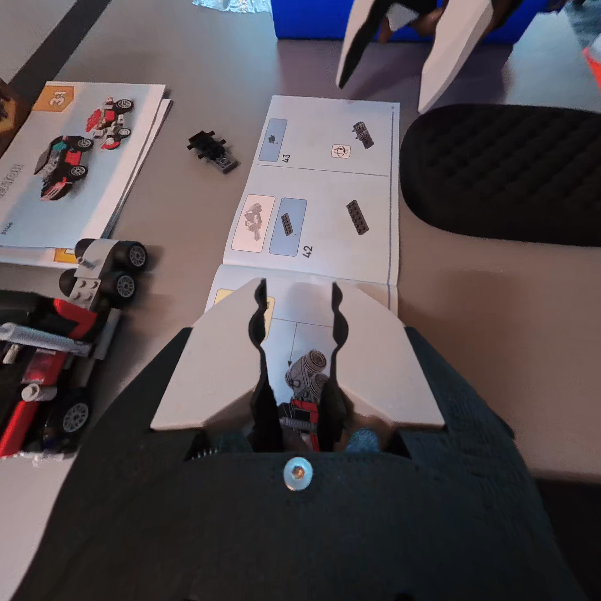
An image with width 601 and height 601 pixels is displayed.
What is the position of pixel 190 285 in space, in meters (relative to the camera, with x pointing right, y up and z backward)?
(-0.079, 0.011, -0.181)

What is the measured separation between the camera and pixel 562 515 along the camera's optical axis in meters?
0.114

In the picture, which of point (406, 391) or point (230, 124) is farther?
point (230, 124)

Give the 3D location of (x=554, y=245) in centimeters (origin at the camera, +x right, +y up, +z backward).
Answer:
(18.6, 4.0, -18.4)

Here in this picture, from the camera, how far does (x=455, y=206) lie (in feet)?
0.592

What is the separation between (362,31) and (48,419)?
33.0 centimetres

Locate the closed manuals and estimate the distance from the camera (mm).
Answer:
(74, 156), 228 mm

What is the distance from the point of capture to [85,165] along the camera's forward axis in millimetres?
224

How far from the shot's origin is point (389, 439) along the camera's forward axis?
0.209ft

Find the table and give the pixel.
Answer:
(195,58)

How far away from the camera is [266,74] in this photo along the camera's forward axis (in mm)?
269

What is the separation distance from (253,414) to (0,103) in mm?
366

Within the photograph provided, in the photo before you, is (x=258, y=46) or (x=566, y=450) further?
(x=258, y=46)

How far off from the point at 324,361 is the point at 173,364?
98 millimetres

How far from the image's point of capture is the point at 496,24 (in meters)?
0.170

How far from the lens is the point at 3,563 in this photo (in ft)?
0.413

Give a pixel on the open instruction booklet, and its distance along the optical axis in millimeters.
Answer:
(328, 182), 212 millimeters

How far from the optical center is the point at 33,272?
0.188 meters

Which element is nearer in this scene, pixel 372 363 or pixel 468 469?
pixel 468 469

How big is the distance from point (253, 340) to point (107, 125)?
0.291 m
